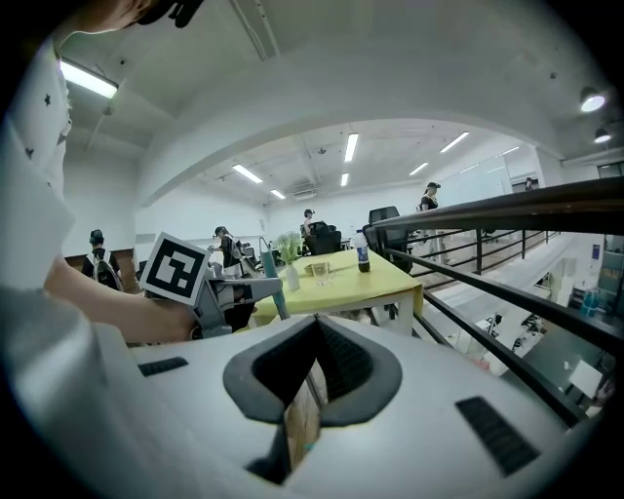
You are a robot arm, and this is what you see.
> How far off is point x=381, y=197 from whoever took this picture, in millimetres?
5663 mm.
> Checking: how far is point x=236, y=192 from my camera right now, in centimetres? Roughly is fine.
504 cm.
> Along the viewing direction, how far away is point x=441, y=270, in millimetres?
481 mm.
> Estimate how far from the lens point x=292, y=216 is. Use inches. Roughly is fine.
250 in.
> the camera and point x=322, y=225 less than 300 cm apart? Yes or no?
Yes.
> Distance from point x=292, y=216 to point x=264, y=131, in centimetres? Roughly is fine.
513 cm.
